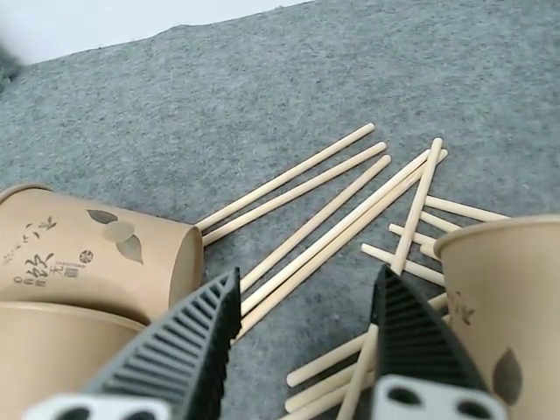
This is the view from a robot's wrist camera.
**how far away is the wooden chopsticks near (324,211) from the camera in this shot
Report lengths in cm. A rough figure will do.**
23 centimeters

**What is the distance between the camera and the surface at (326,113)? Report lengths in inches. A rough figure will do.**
11 inches

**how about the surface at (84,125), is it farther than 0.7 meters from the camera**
No

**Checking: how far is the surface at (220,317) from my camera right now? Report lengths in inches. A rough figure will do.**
4 inches

